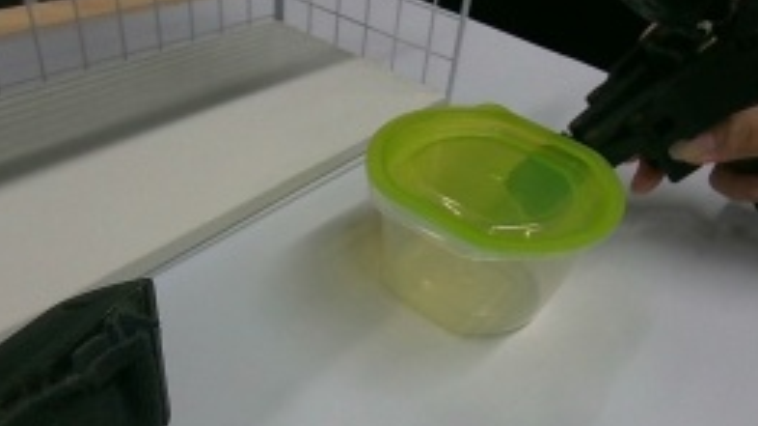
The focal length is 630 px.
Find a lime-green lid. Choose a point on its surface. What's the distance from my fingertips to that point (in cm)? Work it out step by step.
Where the fingertips would meet: pixel (467, 326), depth ≈ 11.4 cm
Lime-green lid: pixel (496, 184), depth ≈ 28.5 cm
Forward = object depth − fingertip depth = 28.5 − 11.4 = 17.1 cm
Right of the fingertips ≈ 2.8 cm
Down from the fingertips ≈ -5.3 cm
Total distance = √(forward² + right² + down²) = √(17.1² + 2.8² + (-5.3)²) = 18.1 cm
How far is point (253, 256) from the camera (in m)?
0.284
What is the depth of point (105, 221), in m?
0.265
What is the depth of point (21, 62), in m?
0.378
